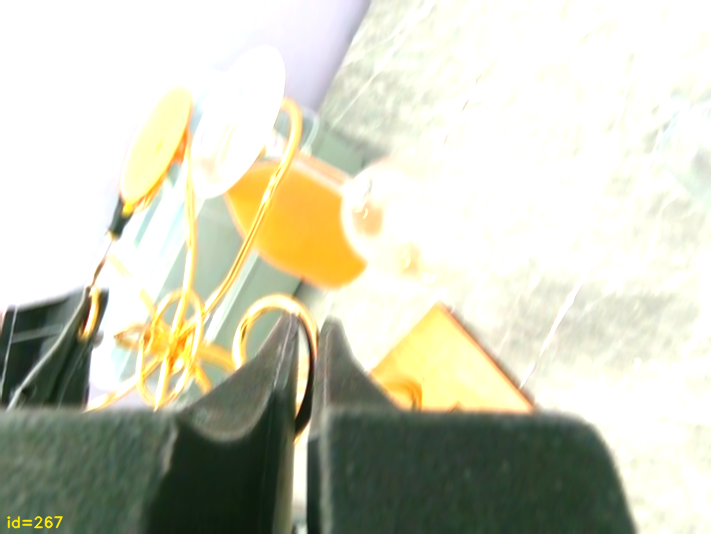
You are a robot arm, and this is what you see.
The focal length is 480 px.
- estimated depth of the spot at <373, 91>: 69.4 cm
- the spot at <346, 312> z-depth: 61.2 cm
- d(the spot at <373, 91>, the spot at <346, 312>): 32.2 cm
